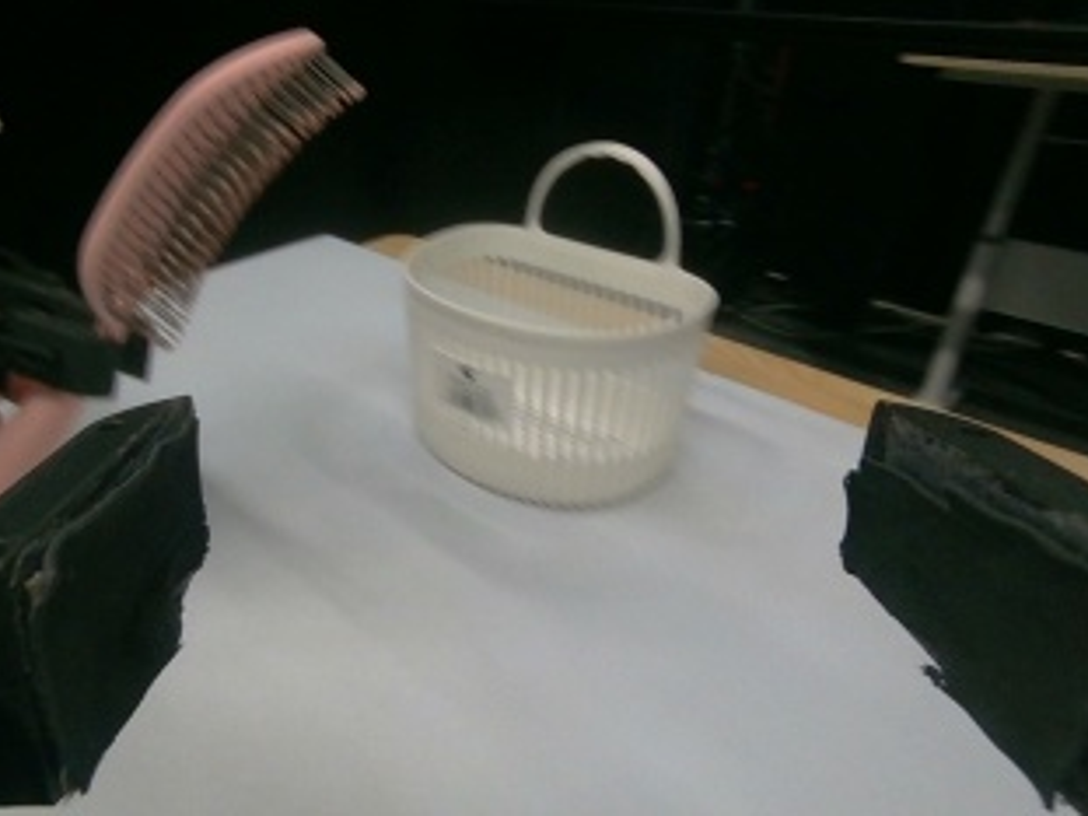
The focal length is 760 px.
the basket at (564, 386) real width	14 cm.
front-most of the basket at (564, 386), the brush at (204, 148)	The brush.
